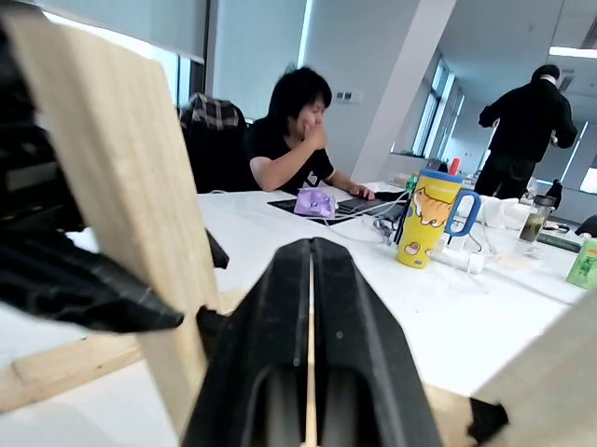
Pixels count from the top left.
Q: i need the depth for the point at (104, 163)
Give it in cm. Round it. Use a full sentence.
A: The point at (104, 163) lies at roughly 9 centimetres from the camera.
Q: camera to the point at (367, 292) distance pls
Give it in cm. Round it. Use a full sentence.
A: From where the picture was taken, the point at (367, 292) is about 7 centimetres away.
Q: Estimate depth: the point at (308, 227). Give it in cm. Round it. Use a full sentence.
A: From the look of it, the point at (308, 227) is 63 centimetres from the camera.
Q: The upright leg at (131, 187) — depth? Give it in cm. Round it. Use a full sentence.
A: The estimated depth of the upright leg at (131, 187) from the camera is 9 centimetres.
Q: Estimate depth: the point at (74, 311). Give it in cm. Round it. Use a full sentence.
A: The point at (74, 311) sits 10 centimetres from the camera.
